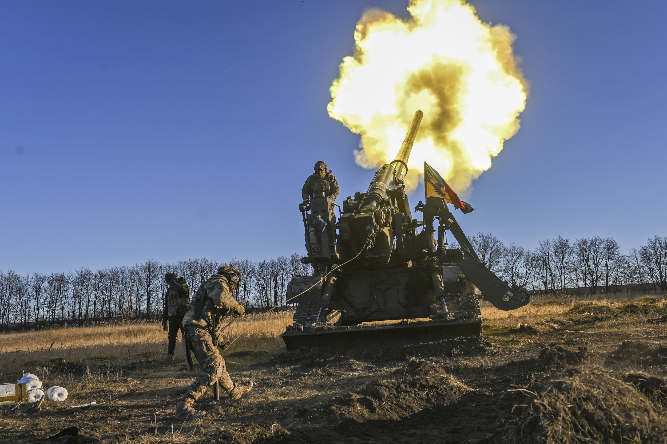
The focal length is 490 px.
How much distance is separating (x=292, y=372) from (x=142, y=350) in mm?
7828

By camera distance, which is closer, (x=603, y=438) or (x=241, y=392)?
(x=603, y=438)

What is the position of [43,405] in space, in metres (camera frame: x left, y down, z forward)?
(3.87, 2.45, 6.50)

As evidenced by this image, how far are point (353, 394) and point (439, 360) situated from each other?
11.0ft

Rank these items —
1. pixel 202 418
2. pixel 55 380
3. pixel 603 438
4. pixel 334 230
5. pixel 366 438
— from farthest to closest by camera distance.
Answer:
1. pixel 334 230
2. pixel 55 380
3. pixel 202 418
4. pixel 366 438
5. pixel 603 438

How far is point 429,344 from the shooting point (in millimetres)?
9141

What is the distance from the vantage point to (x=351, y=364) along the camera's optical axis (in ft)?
27.7

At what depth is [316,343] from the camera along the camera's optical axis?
984 centimetres

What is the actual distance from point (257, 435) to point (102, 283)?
62418mm

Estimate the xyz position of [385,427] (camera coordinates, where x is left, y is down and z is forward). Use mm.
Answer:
(-489, 1933, 4594)

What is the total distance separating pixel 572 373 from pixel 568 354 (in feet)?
10.5

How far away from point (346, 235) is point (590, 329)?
6.35 metres

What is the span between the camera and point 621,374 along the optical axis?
4117mm

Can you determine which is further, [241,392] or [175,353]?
[175,353]

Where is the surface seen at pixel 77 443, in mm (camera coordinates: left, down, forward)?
(2316, 2001, 4406)

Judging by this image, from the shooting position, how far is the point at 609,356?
284 inches

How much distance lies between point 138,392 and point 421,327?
5198 millimetres

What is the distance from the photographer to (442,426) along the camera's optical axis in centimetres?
457

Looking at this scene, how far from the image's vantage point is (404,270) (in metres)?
12.1

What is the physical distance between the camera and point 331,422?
15.1 feet

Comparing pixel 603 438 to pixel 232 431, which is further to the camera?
pixel 232 431

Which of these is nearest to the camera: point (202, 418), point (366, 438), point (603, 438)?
point (603, 438)

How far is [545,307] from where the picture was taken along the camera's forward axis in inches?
882
